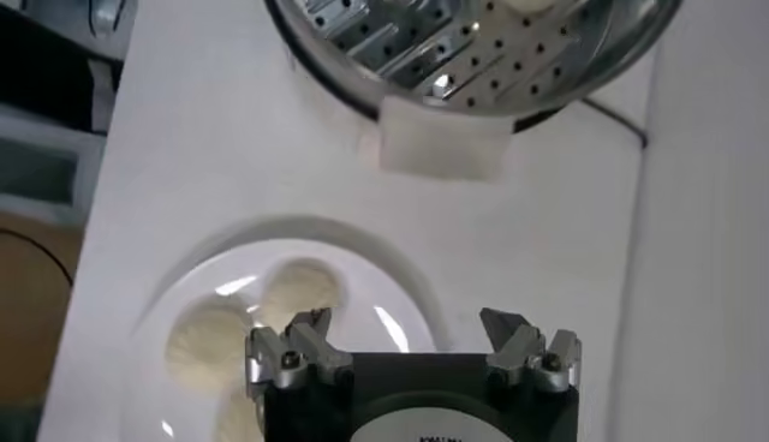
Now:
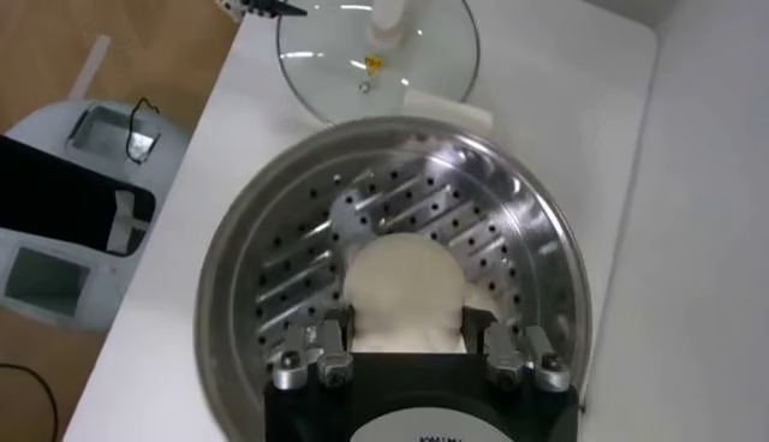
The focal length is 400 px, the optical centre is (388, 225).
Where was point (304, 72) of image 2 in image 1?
out of view
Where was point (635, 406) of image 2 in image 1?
[712, 95]
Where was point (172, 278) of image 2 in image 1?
[174, 35]
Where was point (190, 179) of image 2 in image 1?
out of view
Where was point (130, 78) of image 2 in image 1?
out of view
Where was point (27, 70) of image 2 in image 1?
out of view
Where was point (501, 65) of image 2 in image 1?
out of view
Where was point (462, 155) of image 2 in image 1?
out of view
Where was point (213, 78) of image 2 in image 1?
out of view
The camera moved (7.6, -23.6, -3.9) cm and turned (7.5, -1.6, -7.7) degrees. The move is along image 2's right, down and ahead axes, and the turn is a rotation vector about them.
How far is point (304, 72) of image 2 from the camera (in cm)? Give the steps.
Match in image 1: out of view, so can't triangulate
Depth ≈ 54.9 cm
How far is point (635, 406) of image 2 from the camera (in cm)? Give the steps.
Match in image 1: (712, 95)
Lens distortion: small
Without the rotation = (712, 95) rotated by (-7.5, 1.6, 7.7) degrees = (733, 193)
Shift in y = 193 - 406 = -213 px
Pixels from centre = 193 - 225 = -32 px
Depth = (focal length · move down - pixels from centre · move ahead) / shift = (400 · (-23.6) - (-32) · (-3.9)) / (-213) = (-9440 - 124.8) / (-213) = -9564.8 / (-213) = 44.9 cm
